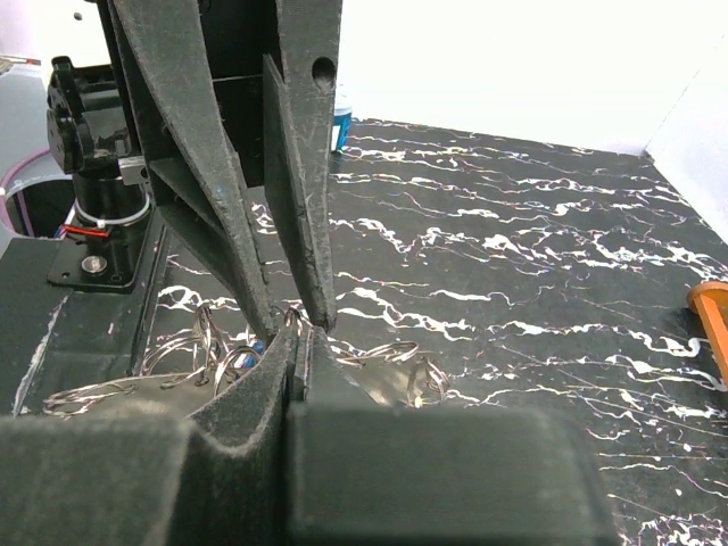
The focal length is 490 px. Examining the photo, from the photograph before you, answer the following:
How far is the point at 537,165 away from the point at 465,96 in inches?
5.91

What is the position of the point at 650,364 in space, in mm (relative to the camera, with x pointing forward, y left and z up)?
(489, -271, -88)

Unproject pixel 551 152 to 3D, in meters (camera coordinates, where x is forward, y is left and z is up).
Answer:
(0.772, -0.282, 0.182)

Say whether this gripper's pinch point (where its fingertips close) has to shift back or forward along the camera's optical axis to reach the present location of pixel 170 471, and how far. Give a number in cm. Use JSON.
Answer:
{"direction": "back", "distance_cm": 11.2}

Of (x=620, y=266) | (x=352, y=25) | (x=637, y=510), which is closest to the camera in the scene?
(x=637, y=510)

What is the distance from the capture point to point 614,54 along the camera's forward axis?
2.458 feet

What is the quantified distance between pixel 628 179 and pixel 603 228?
171mm

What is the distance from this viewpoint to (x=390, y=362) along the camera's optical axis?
1.357 ft

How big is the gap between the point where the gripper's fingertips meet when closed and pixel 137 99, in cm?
8.9

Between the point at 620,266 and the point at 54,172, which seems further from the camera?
the point at 620,266

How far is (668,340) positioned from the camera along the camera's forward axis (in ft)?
1.708

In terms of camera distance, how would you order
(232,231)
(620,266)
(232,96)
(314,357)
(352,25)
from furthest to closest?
(352,25) > (620,266) > (232,96) > (232,231) > (314,357)

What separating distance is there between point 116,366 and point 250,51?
28.5cm

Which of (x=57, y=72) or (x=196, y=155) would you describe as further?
(x=57, y=72)

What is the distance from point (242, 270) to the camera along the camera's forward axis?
14.3 cm

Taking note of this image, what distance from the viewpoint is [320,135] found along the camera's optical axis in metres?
0.149

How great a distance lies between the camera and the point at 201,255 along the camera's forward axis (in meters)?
0.170

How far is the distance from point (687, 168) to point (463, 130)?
342 millimetres

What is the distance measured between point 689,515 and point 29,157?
2.211ft

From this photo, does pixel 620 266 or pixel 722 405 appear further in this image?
pixel 620 266

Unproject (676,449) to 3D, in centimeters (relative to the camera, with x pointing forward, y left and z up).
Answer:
(42.4, -25.7, -14.6)

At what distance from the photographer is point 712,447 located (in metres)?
0.434

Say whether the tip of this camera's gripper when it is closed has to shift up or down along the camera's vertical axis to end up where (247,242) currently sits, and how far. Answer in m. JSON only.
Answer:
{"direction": "up", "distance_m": 0.028}

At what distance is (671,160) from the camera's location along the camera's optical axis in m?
0.811

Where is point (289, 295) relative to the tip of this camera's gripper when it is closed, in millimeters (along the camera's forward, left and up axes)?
(294, 49, -1)

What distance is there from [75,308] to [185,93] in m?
0.320

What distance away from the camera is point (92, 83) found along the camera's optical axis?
0.356 metres
